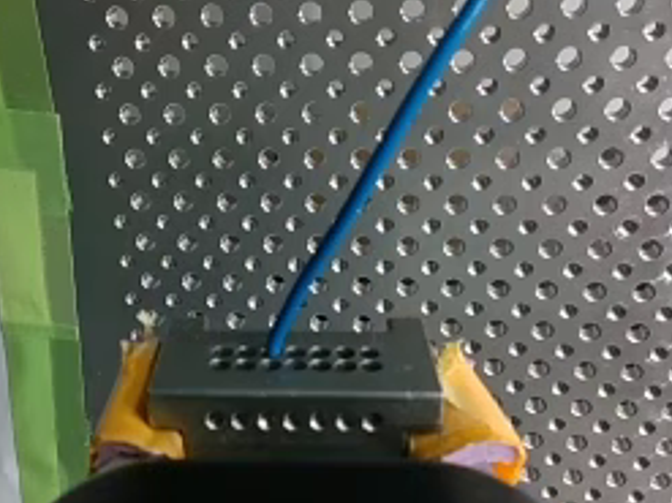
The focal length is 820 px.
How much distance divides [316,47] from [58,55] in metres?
0.11

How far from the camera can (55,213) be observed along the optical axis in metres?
0.37

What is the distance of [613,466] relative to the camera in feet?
1.32

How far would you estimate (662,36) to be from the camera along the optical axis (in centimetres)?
32.0

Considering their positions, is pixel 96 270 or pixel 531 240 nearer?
pixel 531 240

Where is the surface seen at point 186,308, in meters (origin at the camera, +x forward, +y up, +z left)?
(0.386, -0.027, 0.071)

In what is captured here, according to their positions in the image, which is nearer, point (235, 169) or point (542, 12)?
point (542, 12)

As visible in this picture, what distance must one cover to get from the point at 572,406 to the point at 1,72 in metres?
0.30

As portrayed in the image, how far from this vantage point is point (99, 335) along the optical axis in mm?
396

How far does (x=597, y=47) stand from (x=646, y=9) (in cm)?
2.1

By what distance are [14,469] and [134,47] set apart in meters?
0.24

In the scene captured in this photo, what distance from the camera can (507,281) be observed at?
366mm

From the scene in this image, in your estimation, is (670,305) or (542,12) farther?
(670,305)

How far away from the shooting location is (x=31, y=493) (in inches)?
17.41

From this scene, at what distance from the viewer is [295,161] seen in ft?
1.15

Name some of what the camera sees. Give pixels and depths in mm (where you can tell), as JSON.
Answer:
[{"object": "perforated plate", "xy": [657, 246], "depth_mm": 358}, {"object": "grey connector", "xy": [297, 379]}, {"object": "blue cable", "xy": [387, 156]}]

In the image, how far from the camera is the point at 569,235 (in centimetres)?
35.5

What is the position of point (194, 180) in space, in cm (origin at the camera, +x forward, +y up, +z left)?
(35.9, 3.1, 6.3)
